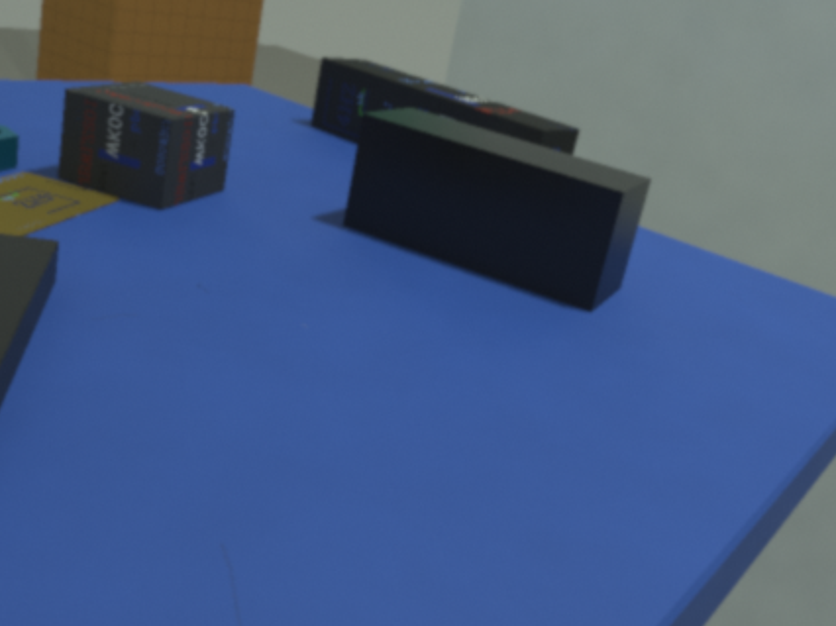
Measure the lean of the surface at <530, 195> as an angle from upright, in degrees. Roughly 0 deg
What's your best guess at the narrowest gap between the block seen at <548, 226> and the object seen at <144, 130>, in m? Roughly 0.071m
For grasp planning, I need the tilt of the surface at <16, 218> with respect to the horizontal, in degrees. Roughly 0 deg
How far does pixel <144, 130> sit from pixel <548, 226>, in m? Roughly 0.201m
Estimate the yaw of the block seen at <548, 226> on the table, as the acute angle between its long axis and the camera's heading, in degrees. Roughly 67 deg
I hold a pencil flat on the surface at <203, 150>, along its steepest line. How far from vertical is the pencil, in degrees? Roughly 0 deg
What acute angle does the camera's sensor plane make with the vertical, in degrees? Roughly 21 deg
